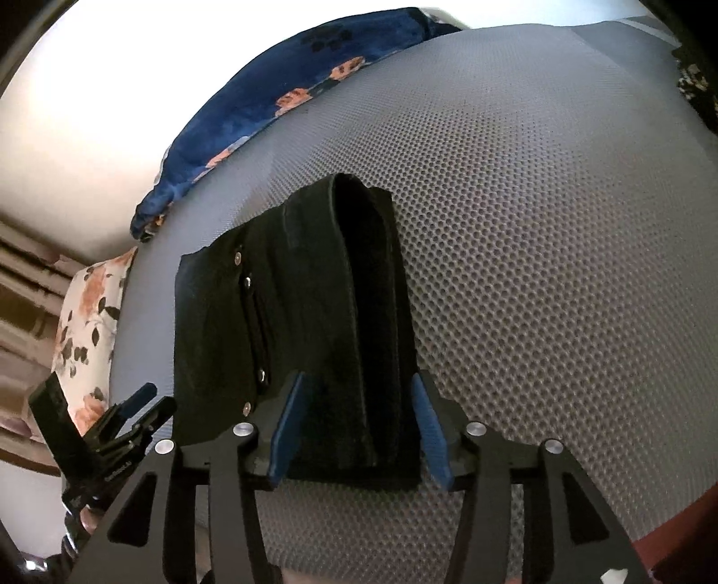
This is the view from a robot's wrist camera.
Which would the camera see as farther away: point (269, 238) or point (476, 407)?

Point (269, 238), it's more distant.

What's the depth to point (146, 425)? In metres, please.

0.172 meters, roughly.

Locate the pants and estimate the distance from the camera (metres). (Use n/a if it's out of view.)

(314, 315), 0.142 meters

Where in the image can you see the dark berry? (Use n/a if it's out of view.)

n/a

